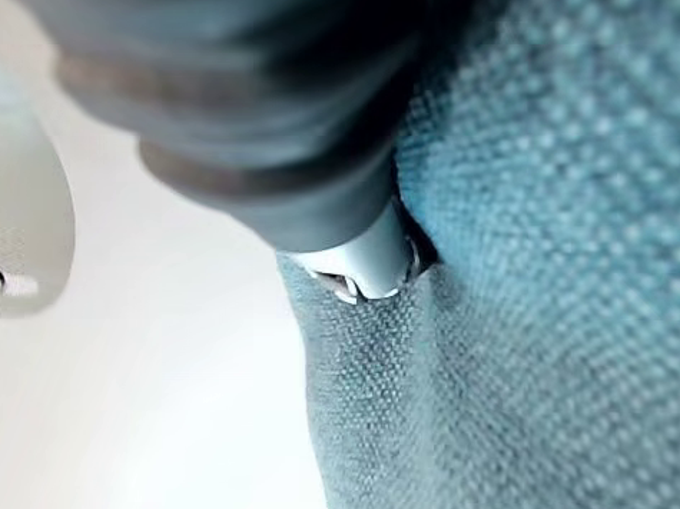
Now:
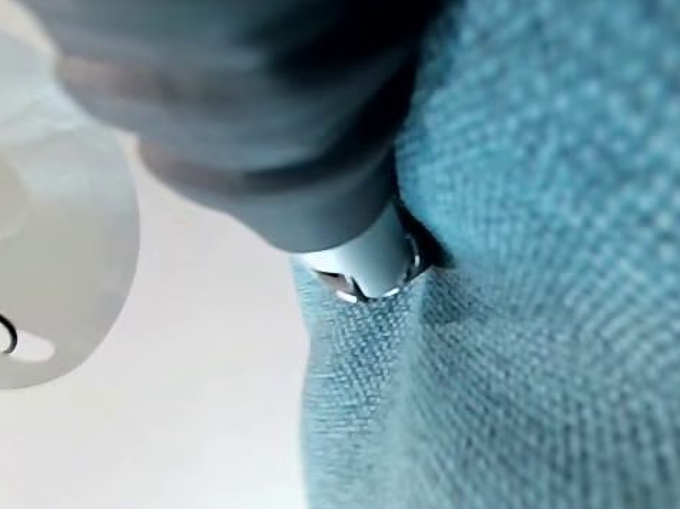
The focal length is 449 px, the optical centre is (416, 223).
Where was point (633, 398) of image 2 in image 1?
moved
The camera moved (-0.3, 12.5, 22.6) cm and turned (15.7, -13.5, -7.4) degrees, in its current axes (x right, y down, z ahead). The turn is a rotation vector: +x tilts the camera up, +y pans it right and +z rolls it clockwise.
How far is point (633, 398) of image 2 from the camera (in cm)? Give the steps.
In image 1: it moved, so can't triangulate
Depth by eye ≈ 6.6 cm
